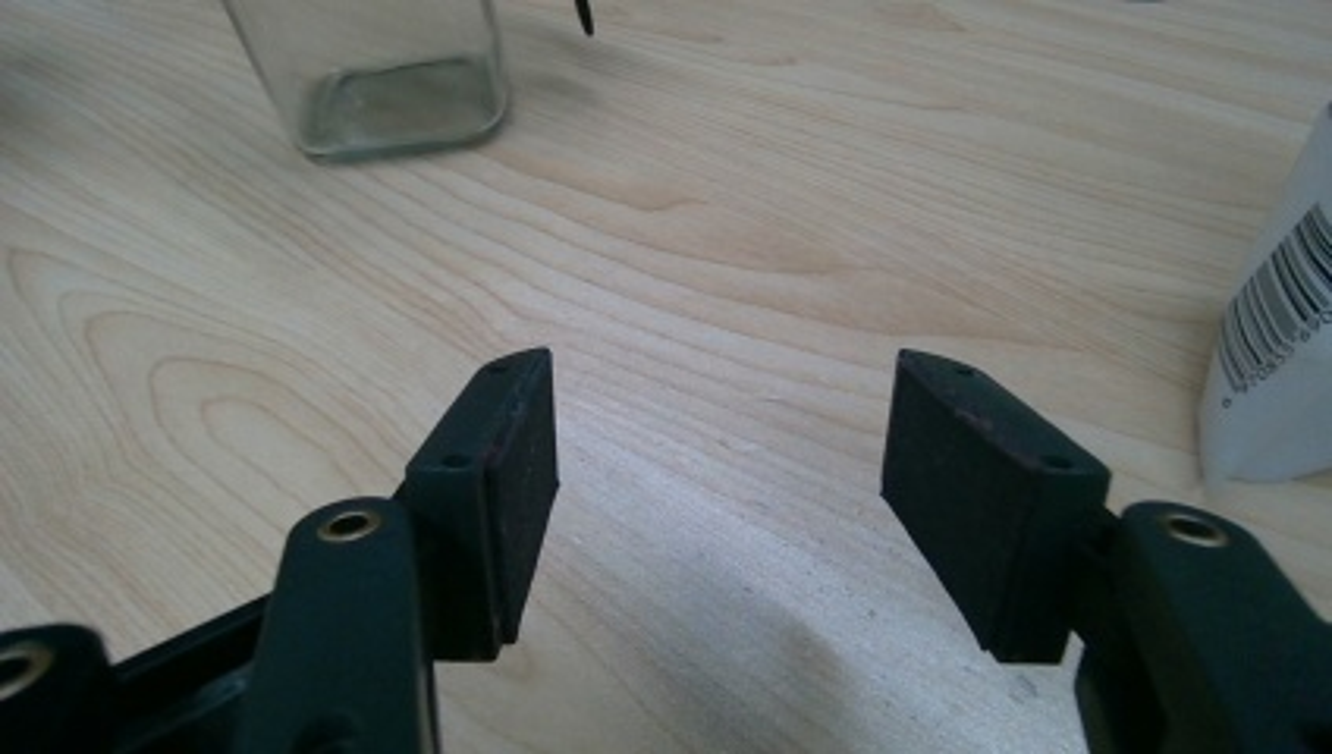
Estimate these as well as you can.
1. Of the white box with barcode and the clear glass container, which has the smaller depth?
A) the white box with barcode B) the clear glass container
A)
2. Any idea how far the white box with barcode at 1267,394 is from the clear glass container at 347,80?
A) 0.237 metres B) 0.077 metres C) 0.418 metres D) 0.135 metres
A)
